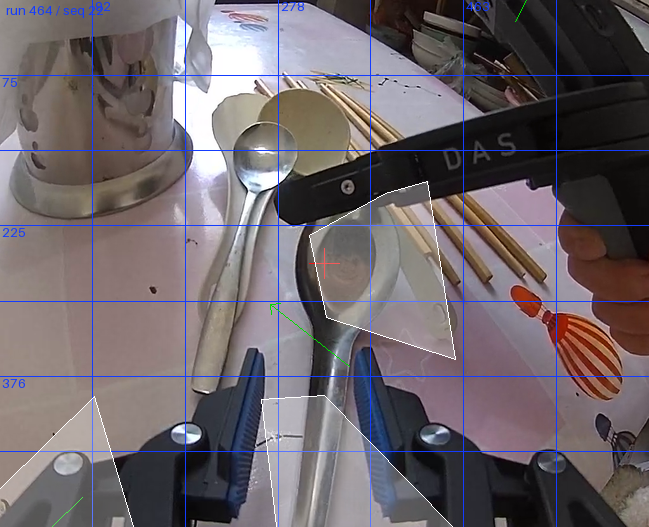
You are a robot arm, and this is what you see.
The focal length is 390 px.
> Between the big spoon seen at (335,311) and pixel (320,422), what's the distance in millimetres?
About 40 mm apart.
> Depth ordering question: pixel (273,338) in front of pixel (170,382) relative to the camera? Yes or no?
No.
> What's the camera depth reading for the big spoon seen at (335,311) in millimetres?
The depth is 137 mm.
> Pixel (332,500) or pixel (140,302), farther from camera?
Pixel (140,302), it's more distant.
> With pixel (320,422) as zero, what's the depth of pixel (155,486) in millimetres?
Just about -72 mm.
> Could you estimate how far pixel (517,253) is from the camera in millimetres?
Its depth is about 228 mm.
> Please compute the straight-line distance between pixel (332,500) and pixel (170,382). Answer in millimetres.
Best guess: 71 mm.
